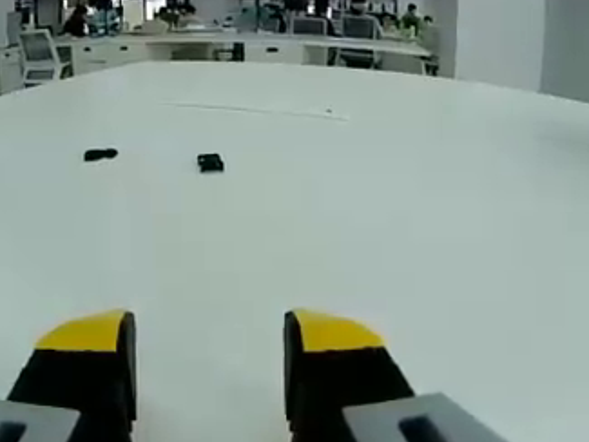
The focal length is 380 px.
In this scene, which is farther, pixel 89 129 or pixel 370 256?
pixel 89 129

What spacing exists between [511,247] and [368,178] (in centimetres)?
13.8

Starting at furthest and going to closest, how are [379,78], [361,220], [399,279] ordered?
[379,78] → [361,220] → [399,279]

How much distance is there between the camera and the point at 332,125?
1.503ft

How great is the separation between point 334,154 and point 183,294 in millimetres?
233

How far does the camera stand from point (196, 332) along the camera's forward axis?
6.40 inches

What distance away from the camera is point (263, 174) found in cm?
31.8

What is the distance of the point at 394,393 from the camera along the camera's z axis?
7.9 cm

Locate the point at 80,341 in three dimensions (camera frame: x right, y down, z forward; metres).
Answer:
(-0.051, 0.033, 0.082)

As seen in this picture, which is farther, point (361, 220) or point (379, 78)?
point (379, 78)

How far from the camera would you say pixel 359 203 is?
0.923 ft

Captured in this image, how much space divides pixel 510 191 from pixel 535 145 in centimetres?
19.2

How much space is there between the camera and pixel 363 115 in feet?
1.673

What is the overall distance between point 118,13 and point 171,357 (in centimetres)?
537.9

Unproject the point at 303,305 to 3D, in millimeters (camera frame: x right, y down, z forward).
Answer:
(5, 42, 186)

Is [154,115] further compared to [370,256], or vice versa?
[154,115]

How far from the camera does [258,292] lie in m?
0.191

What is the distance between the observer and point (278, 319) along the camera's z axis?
0.577ft

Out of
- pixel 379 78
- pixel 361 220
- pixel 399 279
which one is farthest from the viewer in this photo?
pixel 379 78

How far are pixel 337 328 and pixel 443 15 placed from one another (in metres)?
3.020

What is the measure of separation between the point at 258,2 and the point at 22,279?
5253 millimetres

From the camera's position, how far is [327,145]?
39.1 cm

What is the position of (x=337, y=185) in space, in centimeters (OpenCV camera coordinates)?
(3.6, -2.8, 30.9)
